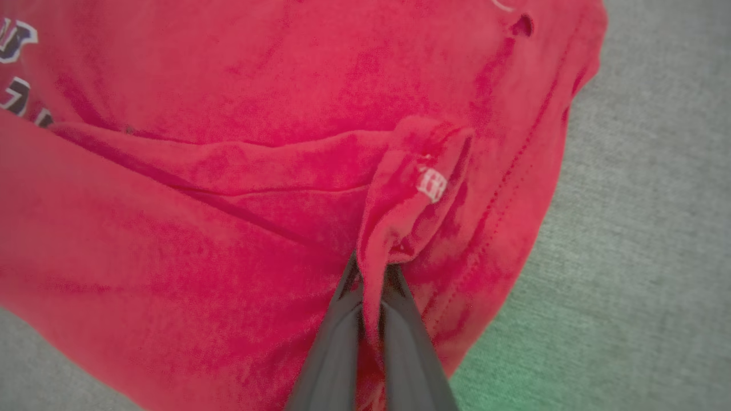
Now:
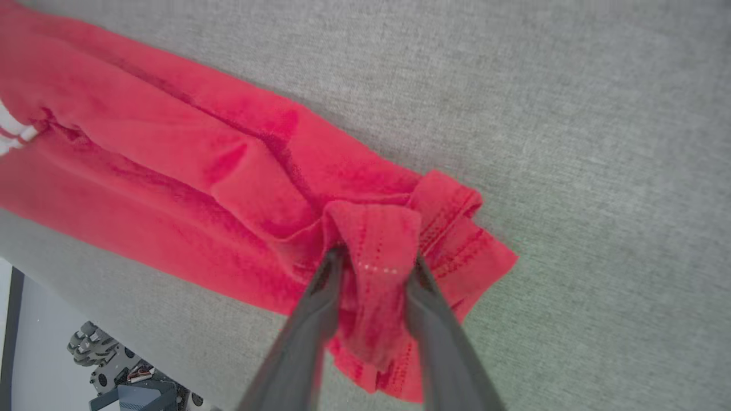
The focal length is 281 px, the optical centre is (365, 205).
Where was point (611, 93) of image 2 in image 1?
[535, 385]
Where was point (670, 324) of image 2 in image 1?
out of view
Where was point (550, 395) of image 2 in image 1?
out of view
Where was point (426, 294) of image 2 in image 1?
on the gripper
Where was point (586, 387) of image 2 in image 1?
out of view
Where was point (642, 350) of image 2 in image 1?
out of view
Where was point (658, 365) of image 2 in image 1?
out of view
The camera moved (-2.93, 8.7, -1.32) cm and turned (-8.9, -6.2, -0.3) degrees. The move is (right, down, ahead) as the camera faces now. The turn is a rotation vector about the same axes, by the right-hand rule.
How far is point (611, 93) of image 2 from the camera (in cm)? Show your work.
Match in image 1: (535, 385)
Lens distortion: too large to triangulate
Depth: about 10.3 cm
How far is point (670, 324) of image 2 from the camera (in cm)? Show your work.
Match in image 1: out of view, so can't triangulate
Depth: about 10.2 cm
